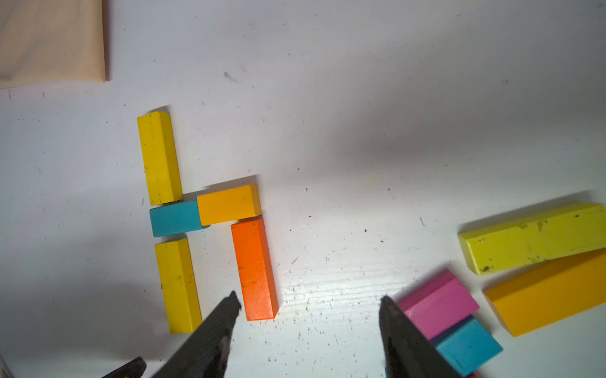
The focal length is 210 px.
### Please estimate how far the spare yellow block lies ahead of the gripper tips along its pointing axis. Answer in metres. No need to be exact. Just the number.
0.07

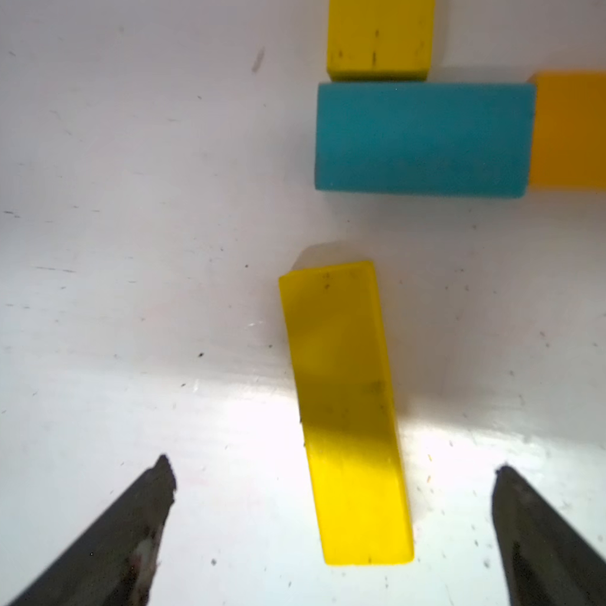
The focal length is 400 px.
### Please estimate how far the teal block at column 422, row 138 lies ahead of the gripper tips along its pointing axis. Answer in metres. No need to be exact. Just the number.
0.05

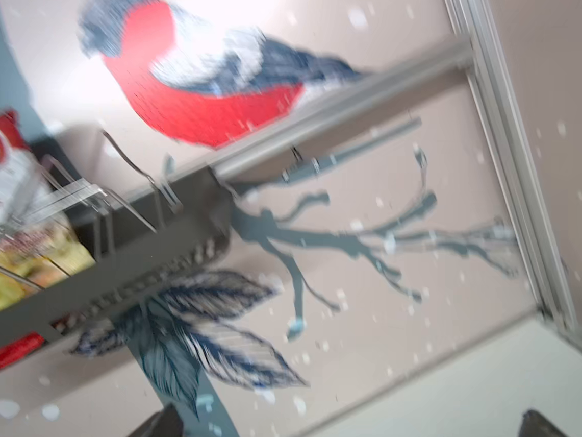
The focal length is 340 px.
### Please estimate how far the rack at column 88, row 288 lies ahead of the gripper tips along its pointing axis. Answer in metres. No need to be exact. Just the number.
0.20

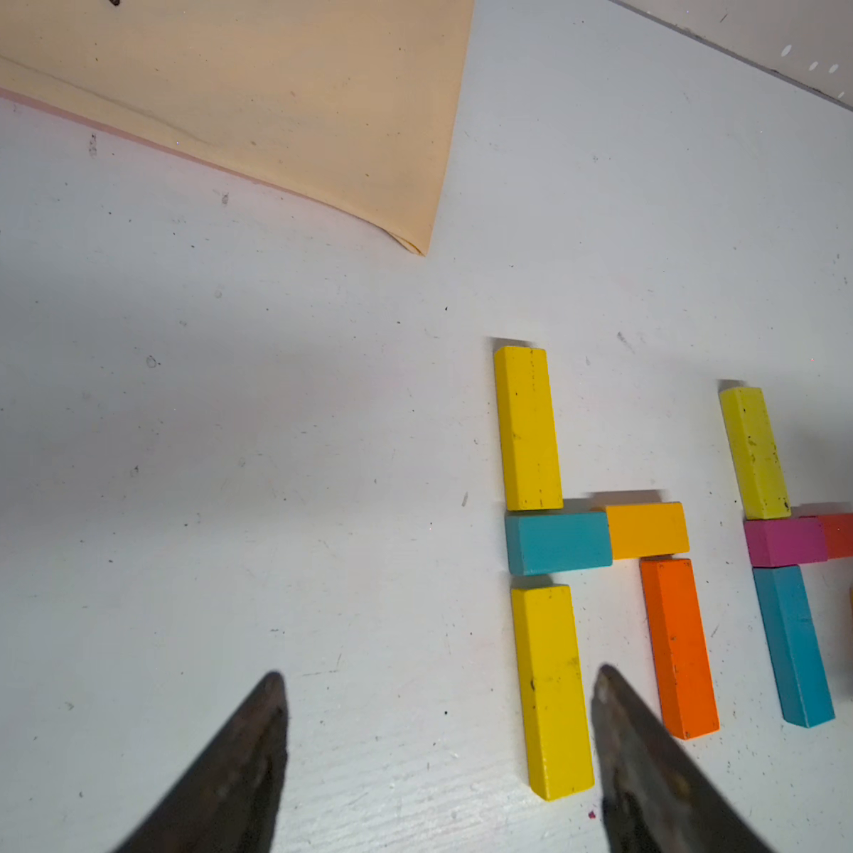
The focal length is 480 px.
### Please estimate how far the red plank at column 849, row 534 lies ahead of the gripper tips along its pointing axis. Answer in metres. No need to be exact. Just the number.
0.22

